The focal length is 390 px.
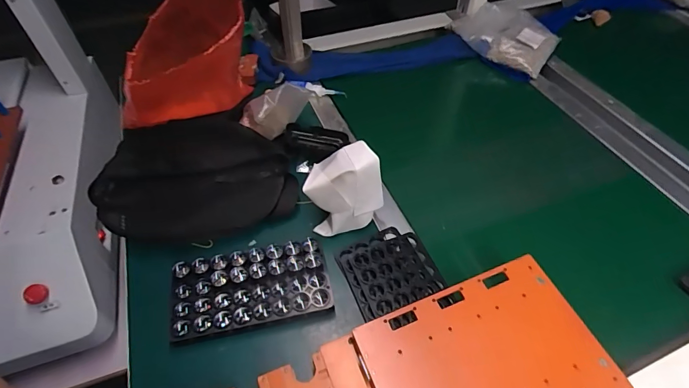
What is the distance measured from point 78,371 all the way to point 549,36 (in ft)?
3.650

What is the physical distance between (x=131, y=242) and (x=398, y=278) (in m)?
0.360

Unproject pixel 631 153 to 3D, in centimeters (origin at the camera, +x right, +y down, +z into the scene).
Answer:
(49.5, -6.9, 66.8)

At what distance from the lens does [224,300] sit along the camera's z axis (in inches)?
18.73

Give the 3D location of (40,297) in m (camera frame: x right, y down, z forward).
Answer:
(-0.450, 0.153, 0.573)

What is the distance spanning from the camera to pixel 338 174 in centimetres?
48.8

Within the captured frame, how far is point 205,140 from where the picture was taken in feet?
2.036

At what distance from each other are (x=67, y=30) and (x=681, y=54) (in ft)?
4.578

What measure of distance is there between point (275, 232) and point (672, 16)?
3.631ft

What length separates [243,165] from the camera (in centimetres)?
58.7

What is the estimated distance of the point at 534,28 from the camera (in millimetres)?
863

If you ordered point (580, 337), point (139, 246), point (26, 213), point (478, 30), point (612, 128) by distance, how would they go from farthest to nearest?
point (478, 30) → point (612, 128) → point (26, 213) → point (139, 246) → point (580, 337)

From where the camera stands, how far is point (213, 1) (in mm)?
585

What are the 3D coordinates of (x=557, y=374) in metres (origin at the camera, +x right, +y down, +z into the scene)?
(0.213, 0.180, 0.386)

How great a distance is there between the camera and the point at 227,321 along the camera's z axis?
0.462 m

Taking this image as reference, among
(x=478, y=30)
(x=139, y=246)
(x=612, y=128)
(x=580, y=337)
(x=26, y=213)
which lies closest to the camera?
(x=580, y=337)

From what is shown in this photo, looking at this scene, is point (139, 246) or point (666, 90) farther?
point (666, 90)

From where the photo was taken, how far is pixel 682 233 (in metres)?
0.553

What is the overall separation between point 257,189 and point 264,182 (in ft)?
0.048

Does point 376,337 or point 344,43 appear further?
point 344,43

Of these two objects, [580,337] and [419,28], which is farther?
[419,28]

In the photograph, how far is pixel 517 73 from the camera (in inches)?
31.70

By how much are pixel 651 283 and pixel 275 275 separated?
0.495 metres
